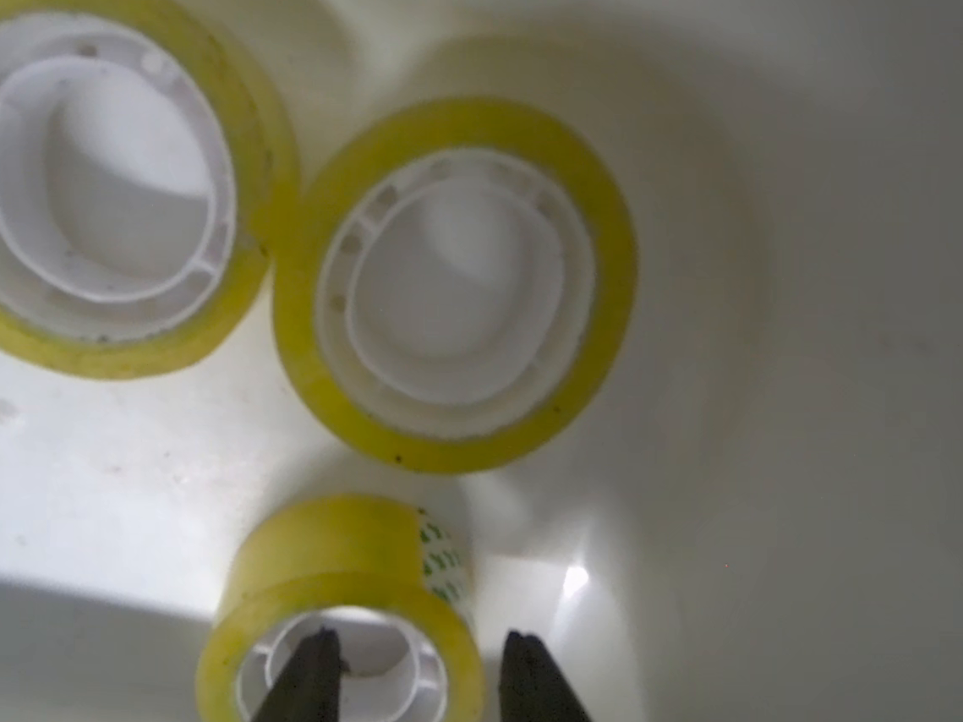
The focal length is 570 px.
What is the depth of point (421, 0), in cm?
7.5
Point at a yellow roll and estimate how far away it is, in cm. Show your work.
Position in the image: (522, 141)
Endpoints: (386, 462), (527, 105)
Size in the image = √((527 − 386)² + (462 − 105)²) = 384 px
Actual size ≈ 4.6 cm
Depth = focal length × actual size ÷ size in the image = 570 × 4.6 ÷ 384 = 6.8 cm
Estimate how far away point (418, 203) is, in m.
0.079
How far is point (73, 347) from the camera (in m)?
0.072
